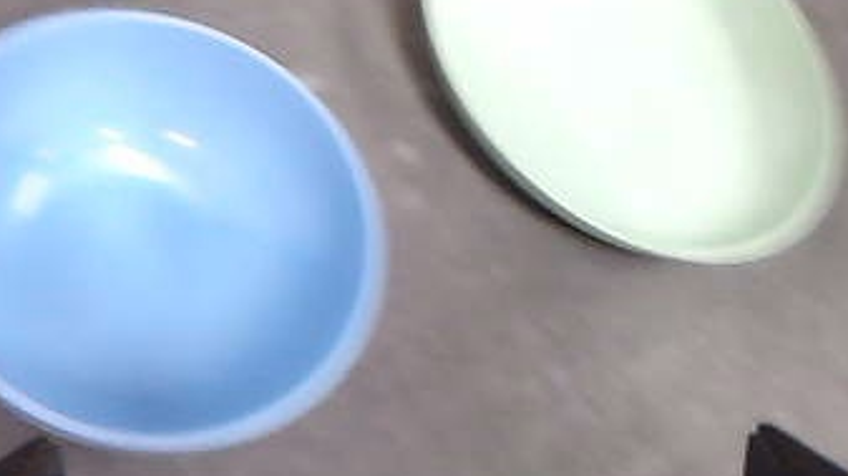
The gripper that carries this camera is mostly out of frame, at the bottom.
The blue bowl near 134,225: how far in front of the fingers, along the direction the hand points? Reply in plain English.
In the gripper's forward direction, the gap from the tips to the blue bowl near 134,225 measures 23.9 centimeters.
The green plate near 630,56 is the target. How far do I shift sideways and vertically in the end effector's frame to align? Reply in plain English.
In gripper coordinates, pointing the fingers straight at the green plate near 630,56 calls for a shift of 9.8 centimeters to the right and 5.2 centimeters down.
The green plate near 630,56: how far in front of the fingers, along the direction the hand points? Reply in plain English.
In the gripper's forward direction, the gap from the tips to the green plate near 630,56 measures 39.6 centimeters.
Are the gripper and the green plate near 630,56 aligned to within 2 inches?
No
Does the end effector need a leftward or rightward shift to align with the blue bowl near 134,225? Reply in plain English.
Compared with the jaws, the blue bowl near 134,225 is off to the left.
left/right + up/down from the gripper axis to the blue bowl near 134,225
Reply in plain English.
Aligning the claw with the blue bowl near 134,225 in the gripper's frame takes 9.0 centimeters to the left and 7.0 centimeters down.
